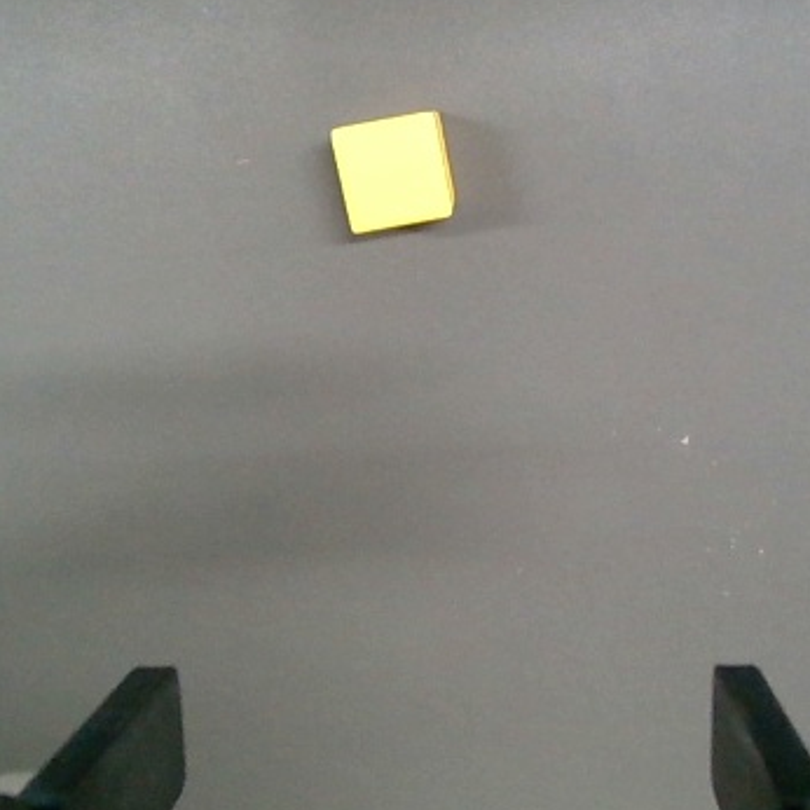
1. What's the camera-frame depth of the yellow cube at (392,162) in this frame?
42.7 cm
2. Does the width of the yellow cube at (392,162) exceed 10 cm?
No
